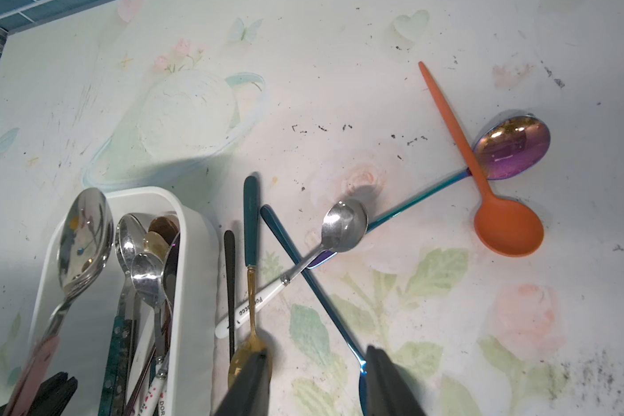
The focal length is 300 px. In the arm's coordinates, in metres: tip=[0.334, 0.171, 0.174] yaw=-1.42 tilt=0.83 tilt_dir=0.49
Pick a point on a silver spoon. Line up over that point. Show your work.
Silver spoon: pixel (345, 221)
Where the gripper would land: (377, 320)
Offset right in the picture ≈ -0.020 m
Offset up in the picture ≈ 0.073 m
Picture right, in the arm's axes = (cos(yaw), sin(yaw)) = (cos(-1.42), sin(-1.42)) = (0.150, -0.989)
Picture up, in the arm's axes = (-sin(yaw), cos(yaw)) = (0.989, 0.150)
Move = offset right × picture right + offset up × picture up = -0.020 × (0.150, -0.989) + 0.073 × (0.989, 0.150) = (0.069, 0.031) m
Goal = tip + move = (0.334, 0.171) + (0.069, 0.031) = (0.403, 0.202) m
Length of the move = √(0.069² + 0.031²) = 0.076 m
Already lined up (within 0.02 m)? 0.076 ≥ 0.02, so no
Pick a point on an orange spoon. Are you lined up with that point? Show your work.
Orange spoon: pixel (507, 225)
Where the gripper would land: (377, 320)
Offset right in the picture ≈ 0.101 m
Offset up in the picture ≈ 0.067 m
Picture right, in the arm's axes = (cos(yaw), sin(yaw)) = (cos(-1.42), sin(-1.42)) = (0.150, -0.989)
Picture up, in the arm's axes = (-sin(yaw), cos(yaw)) = (0.989, 0.150)
Move = offset right × picture right + offset up × picture up = 0.101 × (0.150, -0.989) + 0.067 × (0.989, 0.150) = (0.081, -0.090) m
Goal = tip + move = (0.334, 0.171) + (0.081, -0.090) = (0.415, 0.081) m
Length of the move = √(0.081² + (-0.090)²) = 0.121 m
Lined up (within 0.02 m)? 0.121 ≥ 0.02, so no
